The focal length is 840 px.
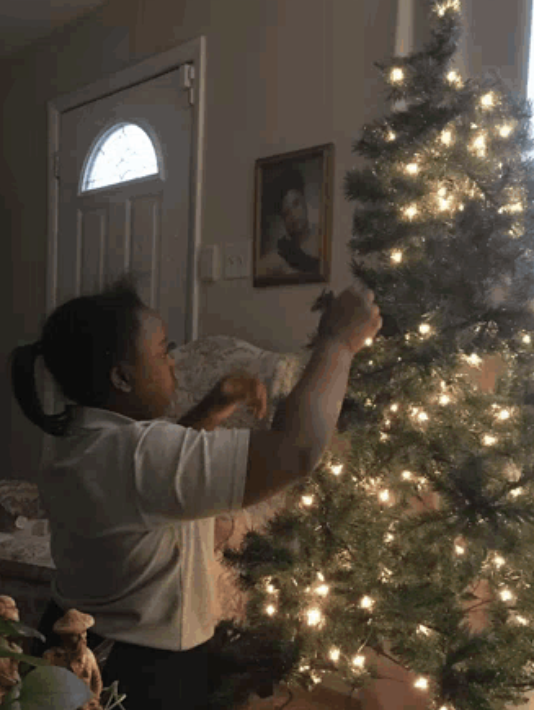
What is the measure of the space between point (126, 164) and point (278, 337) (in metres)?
1.26

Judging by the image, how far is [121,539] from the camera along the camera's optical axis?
1.21 m

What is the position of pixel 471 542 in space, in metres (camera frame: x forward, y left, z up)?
(1.49, -0.36, -0.33)

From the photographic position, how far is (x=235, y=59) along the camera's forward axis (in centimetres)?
322

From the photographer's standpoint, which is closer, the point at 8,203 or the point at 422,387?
the point at 422,387

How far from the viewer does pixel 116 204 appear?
3.71m

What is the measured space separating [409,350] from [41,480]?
0.71 metres

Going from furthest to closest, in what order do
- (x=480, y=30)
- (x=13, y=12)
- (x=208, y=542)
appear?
(x=13, y=12), (x=480, y=30), (x=208, y=542)

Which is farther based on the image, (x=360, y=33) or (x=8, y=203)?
(x=8, y=203)

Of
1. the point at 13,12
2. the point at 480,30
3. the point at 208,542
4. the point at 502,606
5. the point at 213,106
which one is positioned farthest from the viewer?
the point at 13,12

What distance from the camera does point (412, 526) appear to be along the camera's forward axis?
1531 mm

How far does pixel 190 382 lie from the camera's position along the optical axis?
274 cm

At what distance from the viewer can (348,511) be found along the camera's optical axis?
5.38 feet

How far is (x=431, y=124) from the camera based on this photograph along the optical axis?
166 centimetres

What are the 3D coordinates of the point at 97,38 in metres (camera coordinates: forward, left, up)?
(3.86, 0.76, 1.42)

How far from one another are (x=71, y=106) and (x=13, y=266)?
87 centimetres

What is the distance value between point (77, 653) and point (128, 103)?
3.23 metres

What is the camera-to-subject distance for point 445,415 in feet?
5.36

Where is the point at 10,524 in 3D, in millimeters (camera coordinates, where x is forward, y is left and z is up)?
(2814, 878, -581)

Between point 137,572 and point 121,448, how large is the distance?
21 cm

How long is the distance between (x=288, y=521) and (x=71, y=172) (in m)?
2.76

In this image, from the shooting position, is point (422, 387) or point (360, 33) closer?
point (422, 387)

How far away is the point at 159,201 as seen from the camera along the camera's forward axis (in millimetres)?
3517
